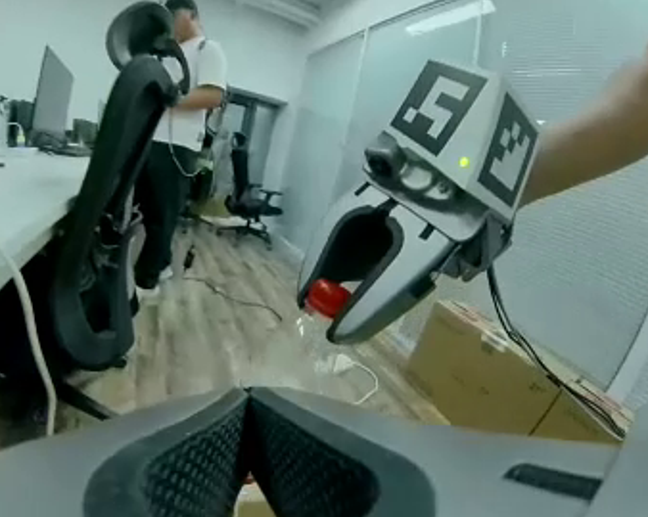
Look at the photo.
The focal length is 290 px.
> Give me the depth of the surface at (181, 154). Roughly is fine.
around 51in
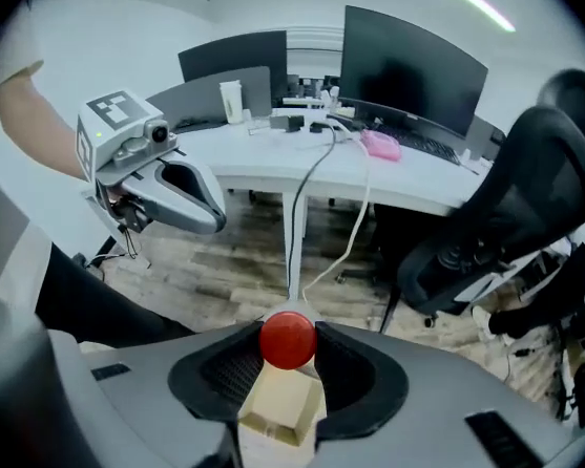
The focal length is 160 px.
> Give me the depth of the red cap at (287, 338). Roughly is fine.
around 4in
